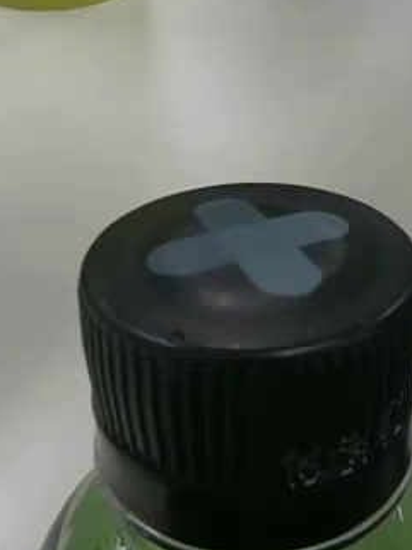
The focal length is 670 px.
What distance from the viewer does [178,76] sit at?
0.497 m

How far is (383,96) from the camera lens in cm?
49.2

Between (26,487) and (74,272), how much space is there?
4.89 inches

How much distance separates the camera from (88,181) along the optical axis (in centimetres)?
42.0

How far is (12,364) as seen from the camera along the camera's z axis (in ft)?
1.087

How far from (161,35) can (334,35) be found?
134mm

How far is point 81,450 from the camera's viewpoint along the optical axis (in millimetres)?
302

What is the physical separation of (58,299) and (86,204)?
0.073m

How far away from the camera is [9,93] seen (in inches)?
18.68

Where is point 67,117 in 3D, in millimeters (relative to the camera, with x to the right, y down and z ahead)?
(-89, -101, 461)

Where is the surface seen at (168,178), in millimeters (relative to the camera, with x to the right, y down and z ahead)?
(-22, -58, 424)

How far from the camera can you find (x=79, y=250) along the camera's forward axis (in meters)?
0.382

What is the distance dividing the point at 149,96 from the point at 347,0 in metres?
0.215

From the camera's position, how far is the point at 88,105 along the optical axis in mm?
470

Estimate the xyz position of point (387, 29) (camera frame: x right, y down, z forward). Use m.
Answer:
(0.146, -0.196, 0.552)

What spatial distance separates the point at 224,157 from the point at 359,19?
21.1 centimetres

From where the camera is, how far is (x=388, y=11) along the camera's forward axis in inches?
22.55
